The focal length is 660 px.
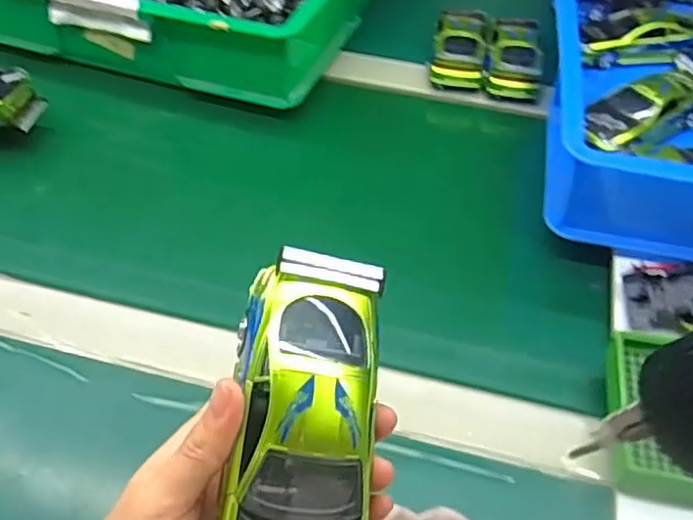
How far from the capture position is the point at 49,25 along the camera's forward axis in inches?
24.05

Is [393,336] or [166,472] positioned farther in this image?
[393,336]

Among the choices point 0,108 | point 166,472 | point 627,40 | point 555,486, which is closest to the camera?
point 166,472

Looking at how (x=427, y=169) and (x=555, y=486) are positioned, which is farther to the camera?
(x=427, y=169)

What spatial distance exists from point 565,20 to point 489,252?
0.743 feet

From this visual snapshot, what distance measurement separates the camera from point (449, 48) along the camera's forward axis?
23.99 inches

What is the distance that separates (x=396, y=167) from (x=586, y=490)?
0.375m

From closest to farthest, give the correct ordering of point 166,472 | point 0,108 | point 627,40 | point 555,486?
point 166,472 → point 555,486 → point 0,108 → point 627,40

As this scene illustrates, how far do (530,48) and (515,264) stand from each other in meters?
0.205

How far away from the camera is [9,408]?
1.268 ft

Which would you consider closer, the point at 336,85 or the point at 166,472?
the point at 166,472

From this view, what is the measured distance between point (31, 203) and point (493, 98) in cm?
43.0

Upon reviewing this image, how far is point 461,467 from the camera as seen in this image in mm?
369

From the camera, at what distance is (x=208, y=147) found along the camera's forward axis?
2.081 feet

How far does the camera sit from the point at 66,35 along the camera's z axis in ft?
1.998

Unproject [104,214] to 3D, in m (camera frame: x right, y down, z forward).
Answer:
(-0.226, -0.043, 0.627)

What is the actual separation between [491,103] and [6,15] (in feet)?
1.497

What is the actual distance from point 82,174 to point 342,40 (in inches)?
10.96

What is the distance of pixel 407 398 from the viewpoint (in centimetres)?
40.3

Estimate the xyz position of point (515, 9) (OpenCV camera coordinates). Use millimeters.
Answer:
(249, -366, 948)

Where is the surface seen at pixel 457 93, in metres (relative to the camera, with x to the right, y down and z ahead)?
(0.106, -0.156, 0.612)

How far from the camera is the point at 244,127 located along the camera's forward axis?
633 millimetres

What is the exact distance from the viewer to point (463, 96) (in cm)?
61.3
